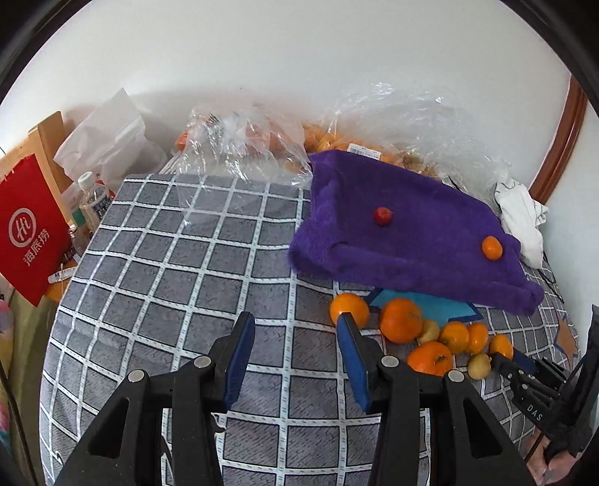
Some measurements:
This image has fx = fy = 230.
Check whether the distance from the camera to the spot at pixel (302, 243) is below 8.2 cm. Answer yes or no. no
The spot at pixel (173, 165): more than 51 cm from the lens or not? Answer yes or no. no
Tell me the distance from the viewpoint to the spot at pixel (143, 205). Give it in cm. 23.8
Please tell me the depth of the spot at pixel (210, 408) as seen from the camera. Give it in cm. 6.2
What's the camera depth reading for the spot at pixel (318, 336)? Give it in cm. 17.6
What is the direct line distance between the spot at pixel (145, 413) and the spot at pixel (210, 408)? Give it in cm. 2.3
